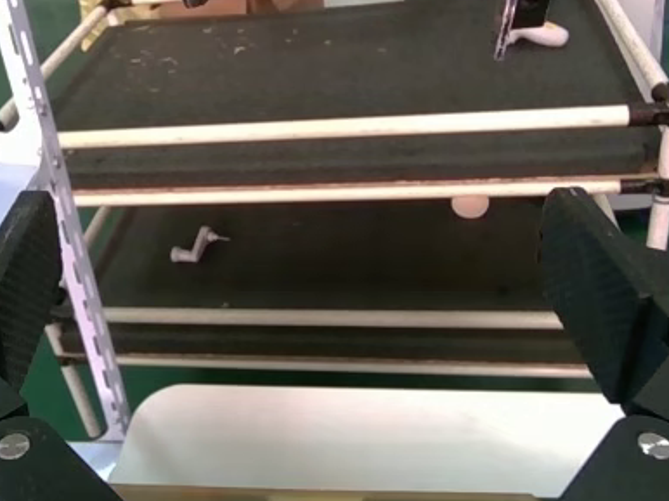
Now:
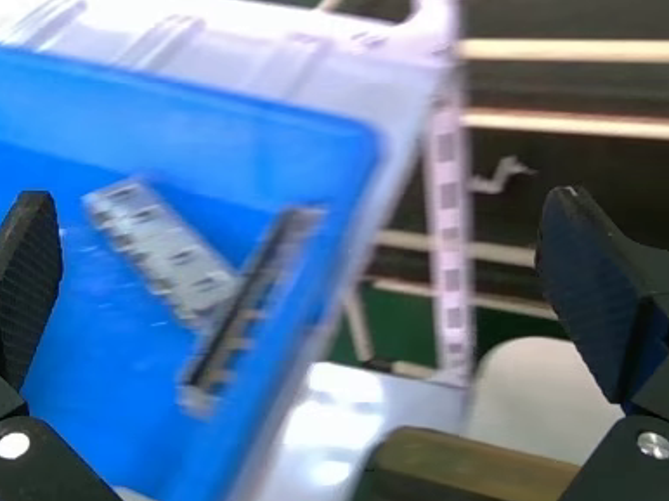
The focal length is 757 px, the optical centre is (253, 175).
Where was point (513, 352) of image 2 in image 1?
[156, 401]
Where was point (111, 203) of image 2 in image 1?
out of view
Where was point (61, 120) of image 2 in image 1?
out of view
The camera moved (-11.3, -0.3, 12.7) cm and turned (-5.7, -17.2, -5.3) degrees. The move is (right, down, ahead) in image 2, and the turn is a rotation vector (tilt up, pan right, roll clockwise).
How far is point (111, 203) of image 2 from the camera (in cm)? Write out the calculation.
In image 1: out of view, so can't triangulate
Depth by eye ≈ 42.7 cm
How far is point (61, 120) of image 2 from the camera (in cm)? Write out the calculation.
In image 1: out of view, so can't triangulate
Depth by eye ≈ 46.9 cm
